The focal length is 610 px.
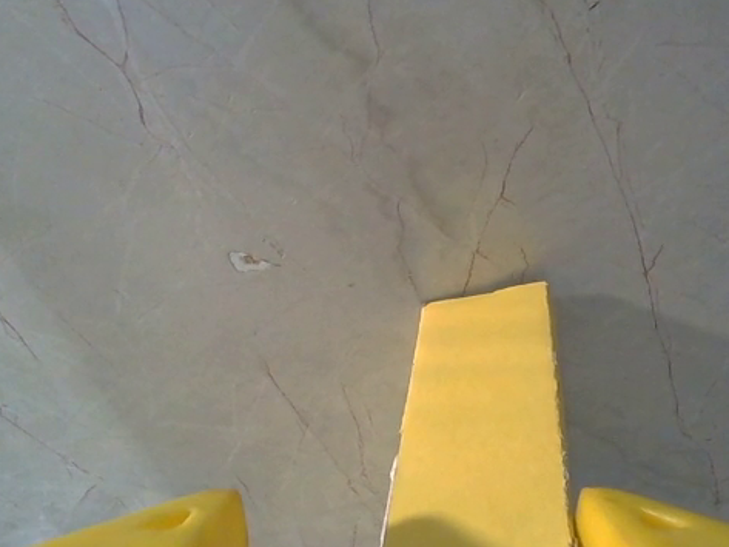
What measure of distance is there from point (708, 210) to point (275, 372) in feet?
0.369

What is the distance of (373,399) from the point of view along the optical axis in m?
0.167

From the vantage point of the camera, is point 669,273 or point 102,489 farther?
point 102,489

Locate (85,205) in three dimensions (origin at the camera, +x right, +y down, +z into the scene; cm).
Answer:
(-6.2, -1.5, 14.0)

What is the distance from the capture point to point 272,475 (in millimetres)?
190

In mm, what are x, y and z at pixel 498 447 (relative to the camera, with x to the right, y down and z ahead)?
(22, 29, 98)

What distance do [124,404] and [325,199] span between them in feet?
0.302

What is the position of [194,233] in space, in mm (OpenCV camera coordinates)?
(-38, -9, 141)

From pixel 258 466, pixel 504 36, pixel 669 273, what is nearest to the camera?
pixel 504 36

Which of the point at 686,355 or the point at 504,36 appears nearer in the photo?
the point at 504,36

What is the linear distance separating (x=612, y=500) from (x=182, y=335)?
114 mm

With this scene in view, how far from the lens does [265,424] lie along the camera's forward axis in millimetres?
177

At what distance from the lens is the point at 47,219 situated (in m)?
0.143

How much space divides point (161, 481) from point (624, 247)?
0.158 m

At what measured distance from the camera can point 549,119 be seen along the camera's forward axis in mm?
118

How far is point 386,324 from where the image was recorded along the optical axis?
0.497 feet

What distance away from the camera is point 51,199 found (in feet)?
0.460

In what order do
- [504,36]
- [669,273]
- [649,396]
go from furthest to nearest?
[649,396]
[669,273]
[504,36]

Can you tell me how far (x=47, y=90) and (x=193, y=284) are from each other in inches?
2.01

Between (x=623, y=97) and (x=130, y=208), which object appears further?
(x=130, y=208)

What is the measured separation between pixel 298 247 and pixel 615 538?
3.59 inches

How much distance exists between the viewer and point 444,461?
3.92 inches

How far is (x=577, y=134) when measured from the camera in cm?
11.9
